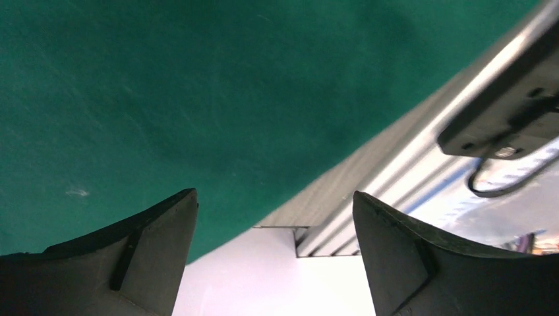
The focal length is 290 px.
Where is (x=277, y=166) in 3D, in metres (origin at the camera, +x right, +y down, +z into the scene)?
(-0.001, 0.004, 0.155)

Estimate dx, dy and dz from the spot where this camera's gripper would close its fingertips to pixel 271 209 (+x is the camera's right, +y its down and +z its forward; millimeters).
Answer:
(-3, 15, 42)

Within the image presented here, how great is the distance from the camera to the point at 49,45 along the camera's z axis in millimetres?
92

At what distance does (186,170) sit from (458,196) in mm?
222

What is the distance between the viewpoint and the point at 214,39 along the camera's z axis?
0.321ft

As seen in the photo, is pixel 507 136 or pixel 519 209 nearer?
pixel 507 136

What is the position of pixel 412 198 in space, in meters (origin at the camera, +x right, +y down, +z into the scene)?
(0.111, 0.032, 0.235)

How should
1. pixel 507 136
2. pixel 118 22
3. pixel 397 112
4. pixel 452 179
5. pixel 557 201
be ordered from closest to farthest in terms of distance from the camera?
pixel 118 22 < pixel 397 112 < pixel 507 136 < pixel 452 179 < pixel 557 201

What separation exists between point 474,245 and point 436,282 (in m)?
0.015

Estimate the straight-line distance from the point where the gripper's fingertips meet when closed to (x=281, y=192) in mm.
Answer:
27

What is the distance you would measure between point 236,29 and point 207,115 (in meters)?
0.042

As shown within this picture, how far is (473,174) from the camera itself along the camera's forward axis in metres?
0.209

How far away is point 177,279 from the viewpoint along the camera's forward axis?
0.118 metres

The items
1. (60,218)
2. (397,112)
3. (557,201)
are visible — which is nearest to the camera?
(397,112)

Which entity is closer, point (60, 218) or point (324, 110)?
point (324, 110)

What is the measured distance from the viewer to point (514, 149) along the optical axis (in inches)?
7.05

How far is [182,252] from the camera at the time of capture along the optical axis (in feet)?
0.410

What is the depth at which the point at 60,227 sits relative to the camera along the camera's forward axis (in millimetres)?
195

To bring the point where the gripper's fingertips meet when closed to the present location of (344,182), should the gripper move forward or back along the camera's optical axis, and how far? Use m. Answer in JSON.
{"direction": "forward", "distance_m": 0.051}

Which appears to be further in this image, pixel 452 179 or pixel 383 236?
pixel 452 179

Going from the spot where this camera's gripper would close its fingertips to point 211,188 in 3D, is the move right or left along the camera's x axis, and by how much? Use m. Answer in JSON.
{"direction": "left", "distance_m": 0.037}

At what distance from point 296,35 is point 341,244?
0.876 feet

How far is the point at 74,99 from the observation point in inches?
4.38

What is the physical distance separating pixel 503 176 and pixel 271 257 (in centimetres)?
23.0

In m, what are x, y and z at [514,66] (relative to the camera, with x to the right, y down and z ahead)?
(0.106, -0.042, 0.126)

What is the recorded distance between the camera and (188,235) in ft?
0.438

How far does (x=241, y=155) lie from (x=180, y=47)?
0.205 ft
